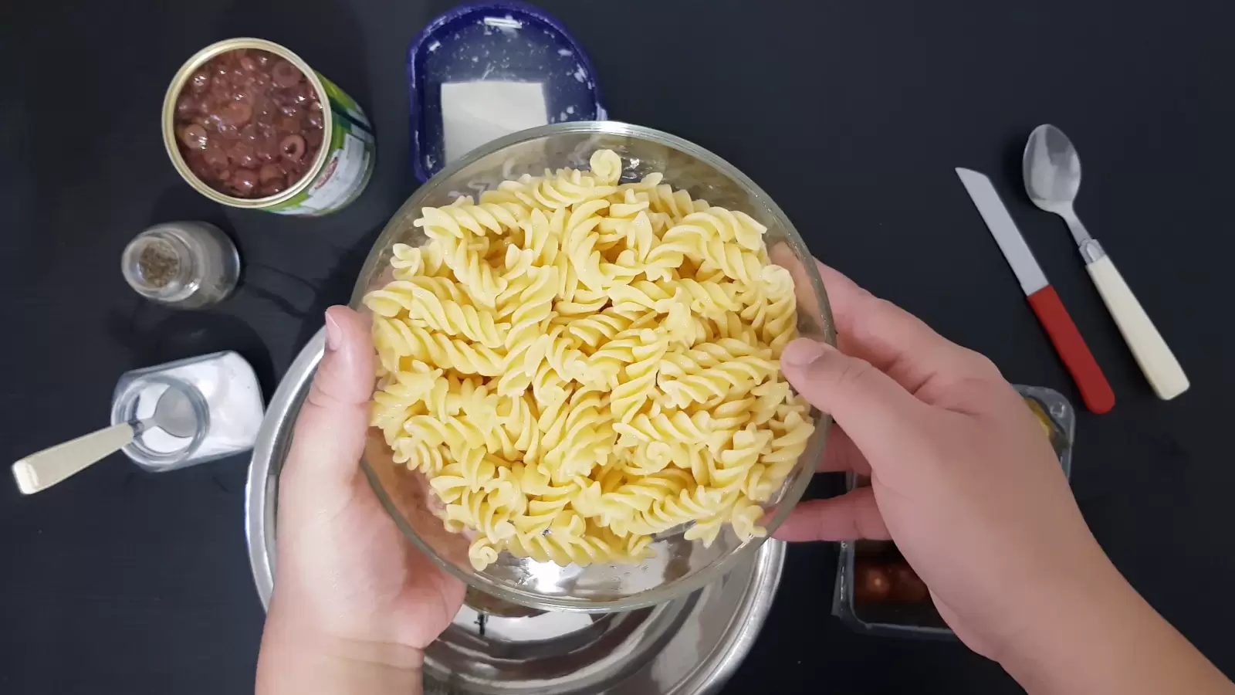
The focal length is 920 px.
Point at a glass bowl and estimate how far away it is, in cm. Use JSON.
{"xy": [670, 548], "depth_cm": 43.5}
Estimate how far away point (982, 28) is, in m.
0.540
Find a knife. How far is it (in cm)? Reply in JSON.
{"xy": [1040, 294], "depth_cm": 51.8}
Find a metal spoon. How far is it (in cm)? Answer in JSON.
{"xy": [1111, 286], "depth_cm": 51.9}
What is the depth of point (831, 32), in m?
0.536
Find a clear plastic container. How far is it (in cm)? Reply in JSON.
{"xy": [894, 563], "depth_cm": 50.5}
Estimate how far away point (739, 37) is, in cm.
53.7
